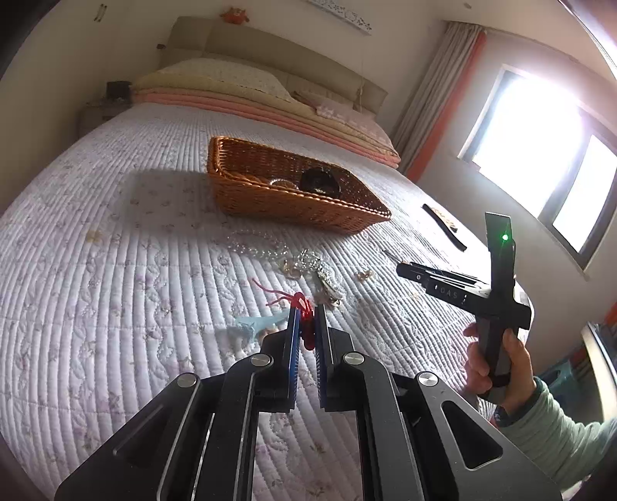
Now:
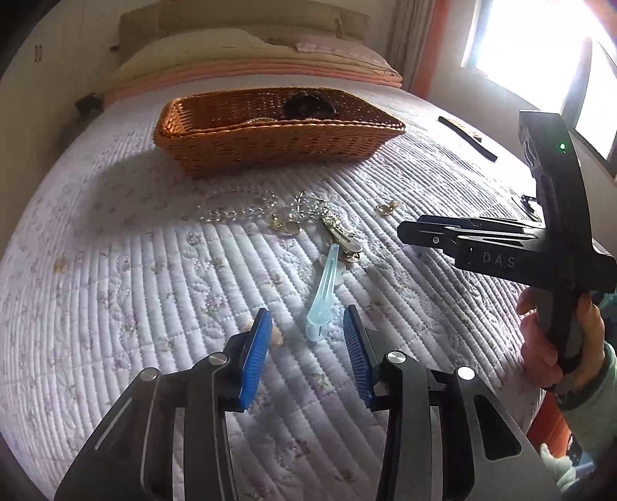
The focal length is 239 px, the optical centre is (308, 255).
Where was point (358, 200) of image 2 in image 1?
[343, 265]
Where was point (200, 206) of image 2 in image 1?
[229, 237]
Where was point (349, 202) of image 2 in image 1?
[337, 265]
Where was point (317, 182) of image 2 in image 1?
[316, 244]
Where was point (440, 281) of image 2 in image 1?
[394, 332]
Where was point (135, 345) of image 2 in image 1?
[168, 324]
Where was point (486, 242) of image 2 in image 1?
moved
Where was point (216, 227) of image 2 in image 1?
[241, 257]
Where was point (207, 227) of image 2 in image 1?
[234, 255]
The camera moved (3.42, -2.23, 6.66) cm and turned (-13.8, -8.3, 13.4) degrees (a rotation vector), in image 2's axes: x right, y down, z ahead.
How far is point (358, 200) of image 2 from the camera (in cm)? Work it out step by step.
Same point in image 1: (343, 265)
Lens distortion: small
With the camera's turn undone = (343, 265) rotated by (13.8, 8.3, -13.4) degrees = (375, 193)
Parallax in x = 375 - 358 = 17 px
Pixels from centre = 375 - 308 = 67 px
Depth = (focal length * move right - pixels from centre * move ahead) / parallax = (239 * 3.42 - 67 * 6.66) / 17 = (817.38 - 446.22) / 17 = 371.16 / 17 = 21.8 cm
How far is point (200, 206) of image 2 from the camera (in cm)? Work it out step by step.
Same point in image 1: (229, 237)
Lens distortion: too large to triangulate
Depth by eye ~ 19.5 cm
